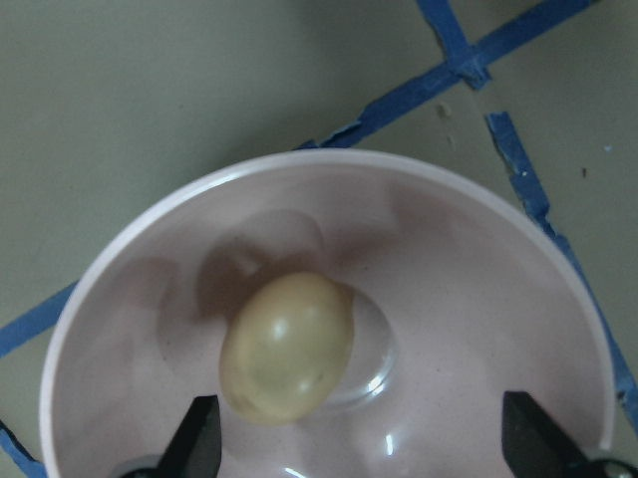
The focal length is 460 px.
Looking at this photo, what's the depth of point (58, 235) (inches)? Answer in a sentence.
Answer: It's 6.7 in away.
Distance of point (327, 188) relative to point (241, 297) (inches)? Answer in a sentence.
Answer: It's about 2.1 in.
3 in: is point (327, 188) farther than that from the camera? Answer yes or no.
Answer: yes
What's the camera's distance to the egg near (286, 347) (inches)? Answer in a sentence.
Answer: The egg near (286, 347) sits about 6.1 in away.
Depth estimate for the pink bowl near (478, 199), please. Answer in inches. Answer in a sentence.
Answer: The depth is 5.9 in.
